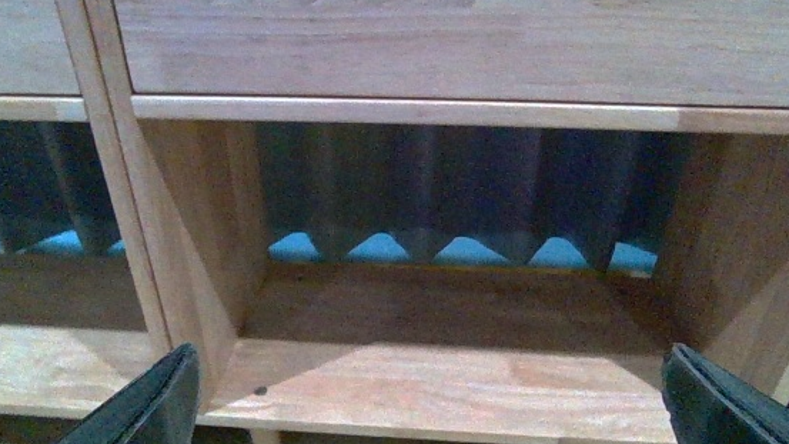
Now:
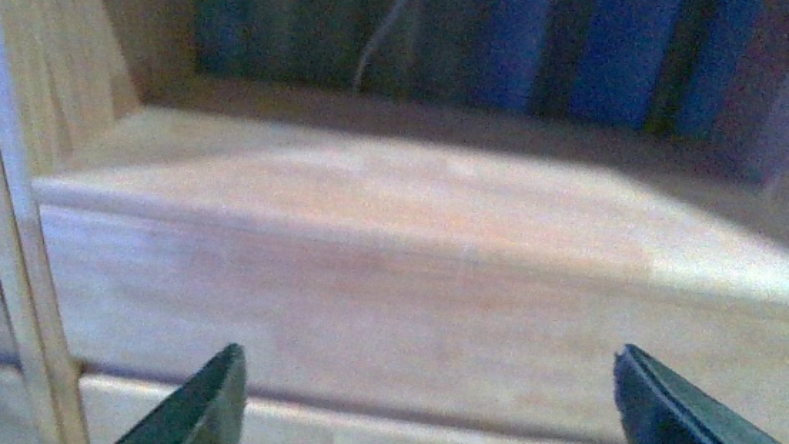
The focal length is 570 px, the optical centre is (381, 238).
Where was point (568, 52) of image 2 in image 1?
out of view
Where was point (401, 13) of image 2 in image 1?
out of view
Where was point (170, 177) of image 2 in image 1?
out of view
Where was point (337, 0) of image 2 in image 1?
out of view
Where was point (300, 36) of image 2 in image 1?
out of view
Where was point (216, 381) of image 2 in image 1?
on the gripper
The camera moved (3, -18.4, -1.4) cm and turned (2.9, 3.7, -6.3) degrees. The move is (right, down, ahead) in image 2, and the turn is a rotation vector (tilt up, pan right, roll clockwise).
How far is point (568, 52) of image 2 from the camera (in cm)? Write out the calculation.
Same point in image 1: out of view, so can't triangulate
Estimated depth ~ 61.2 cm
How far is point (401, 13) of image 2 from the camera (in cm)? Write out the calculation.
Same point in image 1: out of view, so can't triangulate
Estimated depth ~ 61.3 cm
